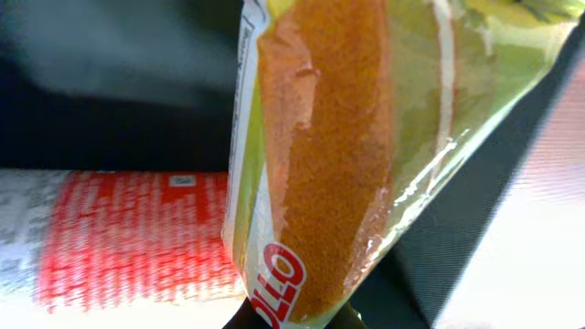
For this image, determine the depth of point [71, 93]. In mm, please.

113

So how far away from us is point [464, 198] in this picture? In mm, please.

128

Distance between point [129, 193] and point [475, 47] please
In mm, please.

105

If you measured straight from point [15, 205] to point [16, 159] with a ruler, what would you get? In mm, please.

49

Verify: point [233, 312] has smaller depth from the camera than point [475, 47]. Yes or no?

no

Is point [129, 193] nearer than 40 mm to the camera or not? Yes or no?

no

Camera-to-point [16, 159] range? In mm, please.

116

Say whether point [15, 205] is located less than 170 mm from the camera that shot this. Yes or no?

yes

